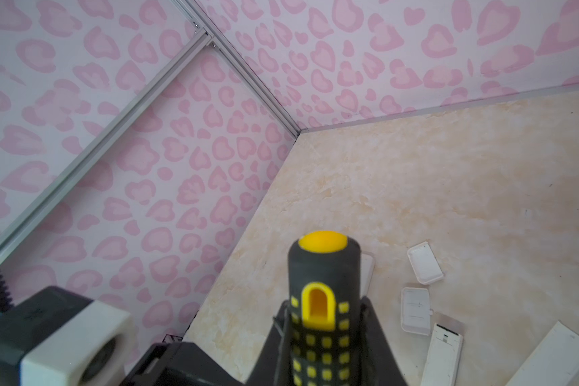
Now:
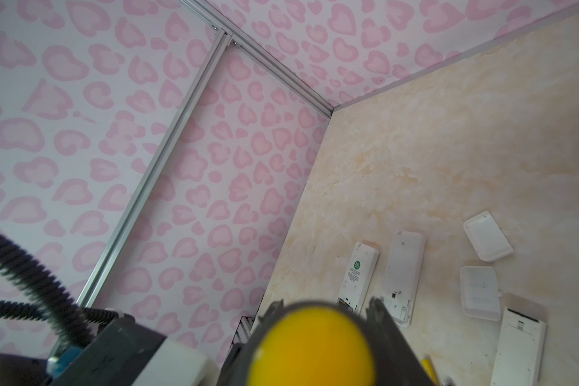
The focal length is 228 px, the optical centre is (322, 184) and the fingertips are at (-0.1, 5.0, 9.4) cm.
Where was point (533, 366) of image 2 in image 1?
[452, 372]
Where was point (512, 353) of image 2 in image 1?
[437, 361]
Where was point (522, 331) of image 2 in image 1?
[446, 343]
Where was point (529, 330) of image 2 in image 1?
[451, 342]
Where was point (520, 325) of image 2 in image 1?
[445, 338]
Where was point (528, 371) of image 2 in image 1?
[448, 377]
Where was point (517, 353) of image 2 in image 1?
[441, 362]
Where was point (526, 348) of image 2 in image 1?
[448, 357]
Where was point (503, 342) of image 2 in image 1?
[431, 353]
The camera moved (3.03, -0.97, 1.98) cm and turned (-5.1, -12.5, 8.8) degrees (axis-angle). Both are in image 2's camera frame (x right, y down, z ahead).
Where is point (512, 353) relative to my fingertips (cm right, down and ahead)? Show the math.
In image 1: (437, 361)
Lens distortion: small
Corrected for the turn = (437, 361) rotated by (5.1, 12.5, -8.8) degrees = (526, 330)
Shift in y = 330 - 353 = -23 px
Pixels from centre = 330 - 184 = 146 px
Depth = (focal length × move down - pixels from centre × move ahead) / shift = (228 × (-0.97) - 146 × 1.98) / (-23) = (-221.16 - 289.08) / (-23) = -510.24 / (-23) = 22.2 cm
Right of the camera ≈ 18.6 cm
Down from the camera ≈ 15.5 cm
Offset = (right, down, depth) - fingertips = (18.6, 15.5, 22.2) - (-0.1, 5.0, 9.4) = (18.7, 10.5, 12.8) cm
Between the fingers? no
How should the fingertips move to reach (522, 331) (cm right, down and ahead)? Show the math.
In image 1: (446, 343)
Lens distortion: small, but non-square pixels can throw off triangulation
Estimated depth ≈ 22.2 cm
Right of the camera ≈ 19.7 cm
Down from the camera ≈ 13.5 cm
Offset = (right, down, depth) - fingertips = (19.7, 13.5, 22.2) - (-0.1, 5.0, 9.4) = (19.8, 8.5, 12.8) cm
Between the fingers? no
